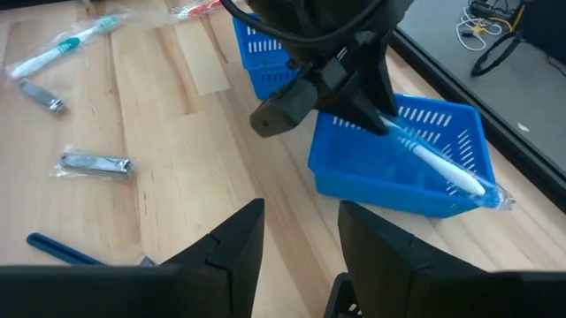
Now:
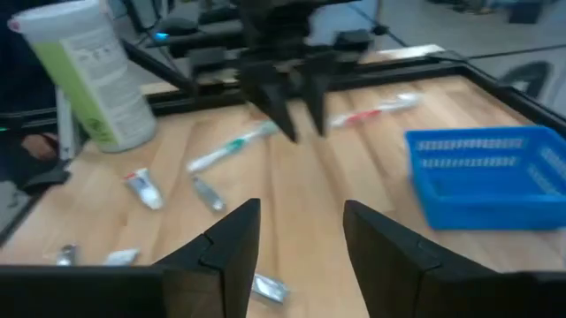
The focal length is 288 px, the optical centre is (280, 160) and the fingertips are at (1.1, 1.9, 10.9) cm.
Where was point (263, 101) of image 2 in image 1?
out of view
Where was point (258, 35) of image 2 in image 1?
out of view
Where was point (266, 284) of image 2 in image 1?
[110, 161]
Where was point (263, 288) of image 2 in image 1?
[105, 165]
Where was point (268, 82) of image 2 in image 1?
out of view
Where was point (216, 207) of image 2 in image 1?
[53, 107]
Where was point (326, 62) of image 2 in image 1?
out of view
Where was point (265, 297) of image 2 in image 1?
[107, 171]
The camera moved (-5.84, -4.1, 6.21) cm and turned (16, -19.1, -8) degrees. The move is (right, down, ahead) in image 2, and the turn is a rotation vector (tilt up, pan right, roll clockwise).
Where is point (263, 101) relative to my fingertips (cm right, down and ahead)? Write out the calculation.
Match in image 1: out of view, so can't triangulate
Depth by eye ≈ 27.5 cm
Right of the camera = (x - centre x) · depth / focal length = (263 - 280) · 27.5 / 288 = -1.6 cm
Down from the camera = (y - centre y) · depth / focal length = (101 - 160) · 27.5 / 288 = -5.6 cm
From the fingertips = (right, down, depth) - fingertips = (-1.6, -5.6, 27.5) - (1.1, 1.9, 10.9) = (-2.7, -7.5, 16.6) cm
If I closed now, would that point be between the fingertips? no
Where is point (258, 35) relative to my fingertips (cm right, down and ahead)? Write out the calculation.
Match in image 1: out of view, so can't triangulate
Depth by eye ≈ 27.2 cm
Right of the camera = (x - centre x) · depth / focal length = (258 - 280) · 27.2 / 288 = -2.1 cm
Down from the camera = (y - centre y) · depth / focal length = (35 - 160) · 27.2 / 288 = -11.8 cm
From the fingertips = (right, down, depth) - fingertips = (-2.1, -11.8, 27.2) - (1.1, 1.9, 10.9) = (-3.2, -13.7, 16.3) cm
If I closed now, would that point be between the fingertips? no
